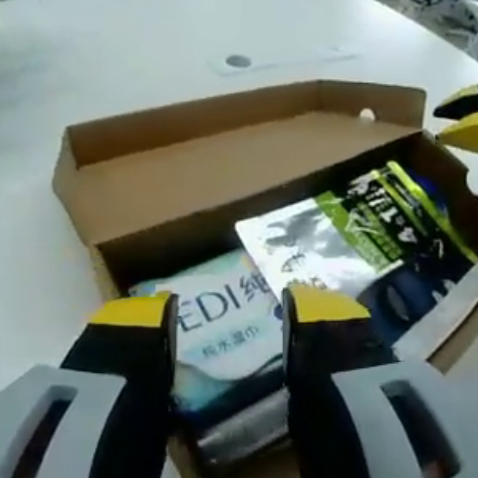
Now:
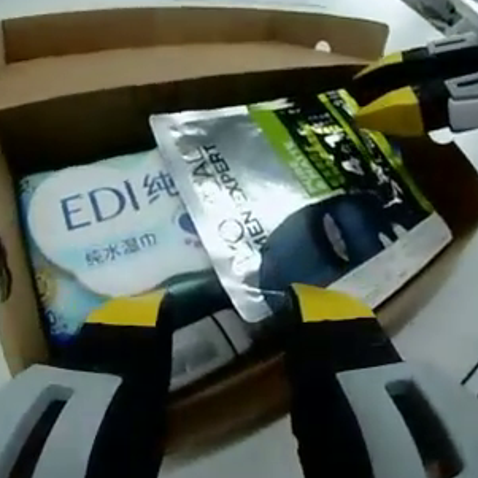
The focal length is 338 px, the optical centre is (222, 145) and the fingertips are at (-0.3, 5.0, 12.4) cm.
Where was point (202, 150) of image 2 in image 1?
[284, 248]
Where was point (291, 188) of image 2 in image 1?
[359, 268]
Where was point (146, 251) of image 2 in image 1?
[251, 341]
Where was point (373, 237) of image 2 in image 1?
[428, 296]
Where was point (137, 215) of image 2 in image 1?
[239, 312]
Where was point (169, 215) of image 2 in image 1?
[265, 308]
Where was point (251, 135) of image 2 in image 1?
[322, 227]
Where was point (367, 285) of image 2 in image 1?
[423, 338]
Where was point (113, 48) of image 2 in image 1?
[177, 142]
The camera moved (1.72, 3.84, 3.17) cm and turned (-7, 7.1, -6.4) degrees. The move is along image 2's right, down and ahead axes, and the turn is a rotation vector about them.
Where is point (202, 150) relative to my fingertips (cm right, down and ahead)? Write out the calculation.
Same point in image 1: (284, 248)
Lens distortion: too large to triangulate
Estimated depth ≈ 17.6 cm
Right of the camera = (x − centre x) × depth / focal length = (202 − 222) × 17.6 / 338 = -1.0 cm
Down from the camera = (y − centre y) × depth / focal length = (150 − 145) × 17.6 / 338 = 0.3 cm
Offset = (right, down, depth) − fingertips = (-1.0, 0.3, 17.6) − (-0.3, 5.0, 12.4) = (-0.7, -4.7, 5.2) cm
Between the fingers? no
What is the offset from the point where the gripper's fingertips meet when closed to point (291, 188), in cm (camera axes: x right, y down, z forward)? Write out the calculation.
Same point in image 1: (359, 268)
Lens distortion: too large to triangulate
Estimated depth ≈ 17.4 cm
Right of the camera = (x − centre x) × depth / focal length = (291 − 222) × 17.4 / 338 = 3.6 cm
Down from the camera = (y − centre y) × depth / focal length = (188 − 145) × 17.4 / 338 = 2.2 cm
Offset = (right, down, depth) − fingertips = (3.6, 2.2, 17.4) − (-0.3, 5.0, 12.4) = (3.9, -2.8, 5.0) cm
Between the fingers? no
